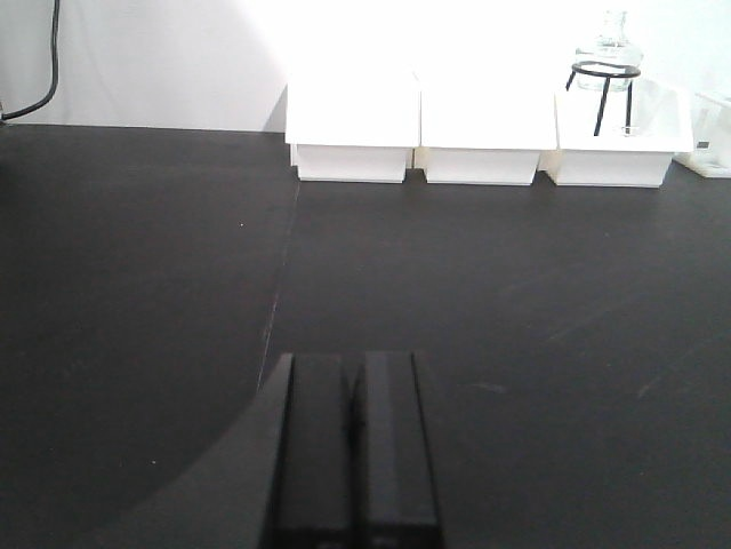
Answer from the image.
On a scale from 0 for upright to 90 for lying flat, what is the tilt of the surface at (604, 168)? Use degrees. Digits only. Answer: 13
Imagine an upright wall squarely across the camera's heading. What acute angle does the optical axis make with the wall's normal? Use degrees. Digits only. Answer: 30
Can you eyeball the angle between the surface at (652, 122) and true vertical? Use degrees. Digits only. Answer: 2
